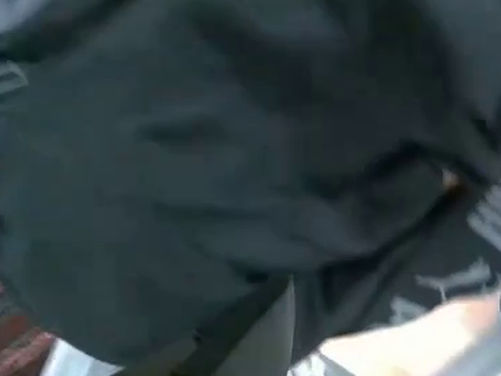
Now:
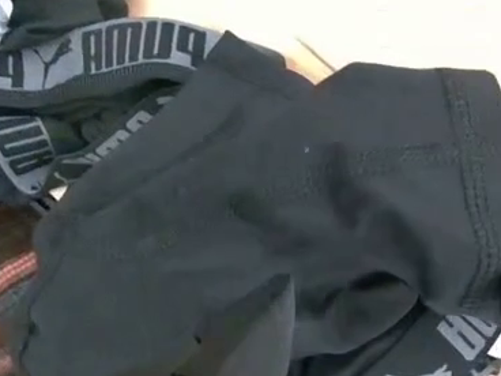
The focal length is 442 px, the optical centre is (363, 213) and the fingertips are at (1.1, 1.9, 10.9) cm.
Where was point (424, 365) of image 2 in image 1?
[458, 262]
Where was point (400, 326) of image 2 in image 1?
[424, 218]
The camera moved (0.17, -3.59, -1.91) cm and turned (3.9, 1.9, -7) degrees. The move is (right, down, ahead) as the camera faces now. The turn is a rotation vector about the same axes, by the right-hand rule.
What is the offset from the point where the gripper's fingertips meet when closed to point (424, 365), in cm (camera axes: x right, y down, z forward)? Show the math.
In image 1: (458, 262)
Lens distortion: small
Without the rotation = (458, 262) rotated by (-3.9, -1.9, 7) degrees = (435, 303)
Parallax in y = 303 − 365 = -62 px
Pixels from centre = 303 − 213 = 90 px
Depth = (focal length × move down − pixels from centre × move ahead) ÷ parallax = (442 × (-3.59) − 90 × (-1.91)) ÷ (-62) = (-1586.78 − (-171.9)) ÷ (-62) = -1414.88 ÷ (-62) = 22.8 cm
Right of the camera = (x − centre x) × depth ÷ focal length = (424 − 363) × 22.8 ÷ 442 = 3.1 cm
Down from the camera = (y − centre y) × depth ÷ focal length = (365 − 213) × 22.8 ÷ 442 = 7.8 cm
From the fingertips = (right, down, depth) − fingertips = (3.1, 7.8, 22.8) − (1.1, 1.9, 10.9) = (2.0, 5.9, 11.9) cm
Would the fingertips close on that exact spot? no
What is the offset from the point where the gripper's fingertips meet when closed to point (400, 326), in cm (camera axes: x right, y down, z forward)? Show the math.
In image 1: (424, 218)
Lens distortion: small
Without the rotation = (424, 218) rotated by (-3.9, -1.9, 7) degrees = (406, 255)
Parallax in y = 255 − 326 = -71 px
Pixels from centre = 255 − 213 = 42 px
Depth = (focal length × move down − pixels from centre × move ahead) ÷ parallax = (442 × (-3.59) − 42 × (-1.91)) ÷ (-71) = (-1586.78 − (-80.22)) ÷ (-71) = -1506.56 ÷ (-71) = 21.2 cm
Right of the camera = (x − centre x) × depth ÷ focal length = (400 − 363) × 21.2 ÷ 442 = 1.8 cm
Down from the camera = (y − centre y) × depth ÷ focal length = (326 − 213) × 21.2 ÷ 442 = 5.4 cm
From the fingertips = (right, down, depth) − fingertips = (1.8, 5.4, 21.2) − (1.1, 1.9, 10.9) = (0.7, 3.5, 10.3) cm
Would the fingertips close on that exact spot? no
